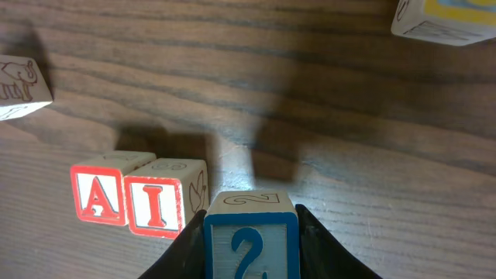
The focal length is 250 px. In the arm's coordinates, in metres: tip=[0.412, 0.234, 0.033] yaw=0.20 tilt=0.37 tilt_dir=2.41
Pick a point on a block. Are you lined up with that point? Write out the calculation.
Block: pixel (250, 225)
Spot straight below the gripper: (245, 230)
Error right in the image ≈ 0.004 m
Error up in the image ≈ 0.007 m
Image right, in the arm's axes = (cos(yaw), sin(yaw)) = (cos(0.20), sin(0.20)) = (0.980, 0.199)
Image up, in the arm's axes = (-sin(yaw), cos(yaw)) = (-0.199, 0.980)
Move = error right × image right + error up × image up = 0.004 × (0.980, 0.199) + 0.007 × (-0.199, 0.980) = (0.003, 0.008) m
Target = tip + move = (0.412, 0.234) + (0.003, 0.008) = (0.415, 0.242) m
Length of the move = √(0.003² + 0.008²) = 0.009 m
Lined up (within 0.02 m)? 0.009 < 0.02, so yes
